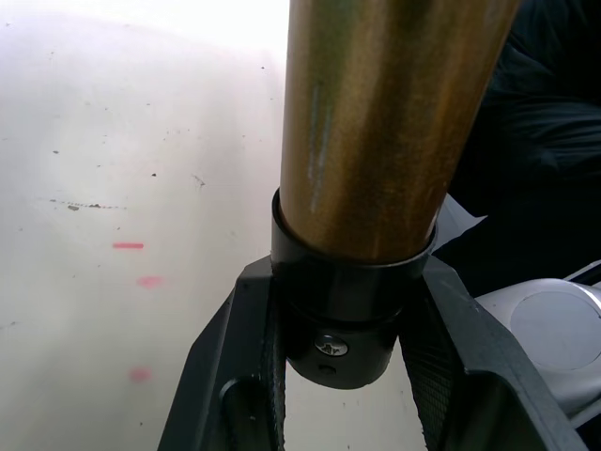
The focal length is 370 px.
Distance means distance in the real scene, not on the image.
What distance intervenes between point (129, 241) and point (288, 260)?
10.2cm

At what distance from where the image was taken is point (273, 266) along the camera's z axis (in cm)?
7.6

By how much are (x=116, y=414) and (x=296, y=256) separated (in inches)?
3.16

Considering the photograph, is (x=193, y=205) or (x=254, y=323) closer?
(x=254, y=323)

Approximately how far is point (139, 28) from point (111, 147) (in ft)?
0.421

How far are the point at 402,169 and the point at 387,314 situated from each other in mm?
31

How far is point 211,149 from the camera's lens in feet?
0.629

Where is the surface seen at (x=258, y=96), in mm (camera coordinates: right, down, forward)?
(-26, -82, 234)

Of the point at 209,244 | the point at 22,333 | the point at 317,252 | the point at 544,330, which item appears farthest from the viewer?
the point at 544,330

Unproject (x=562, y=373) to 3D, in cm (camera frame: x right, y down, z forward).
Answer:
(18.2, 10.3, 25.2)

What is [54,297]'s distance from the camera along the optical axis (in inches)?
4.86

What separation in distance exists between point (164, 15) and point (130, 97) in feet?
0.370

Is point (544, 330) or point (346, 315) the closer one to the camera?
point (346, 315)

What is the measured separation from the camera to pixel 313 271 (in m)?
0.064

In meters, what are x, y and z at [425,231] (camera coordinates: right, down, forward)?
(0.021, 0.001, 0.062)

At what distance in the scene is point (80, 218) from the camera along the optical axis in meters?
0.147

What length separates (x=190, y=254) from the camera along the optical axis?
147 millimetres

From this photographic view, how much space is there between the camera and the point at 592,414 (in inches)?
9.41

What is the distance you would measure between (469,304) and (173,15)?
30.3 centimetres

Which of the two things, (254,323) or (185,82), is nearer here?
(254,323)

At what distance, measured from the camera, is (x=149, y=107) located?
202mm

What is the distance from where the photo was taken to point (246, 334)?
0.062 meters

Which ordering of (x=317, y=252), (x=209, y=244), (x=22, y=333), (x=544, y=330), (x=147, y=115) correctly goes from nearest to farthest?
(x=317, y=252), (x=22, y=333), (x=209, y=244), (x=147, y=115), (x=544, y=330)
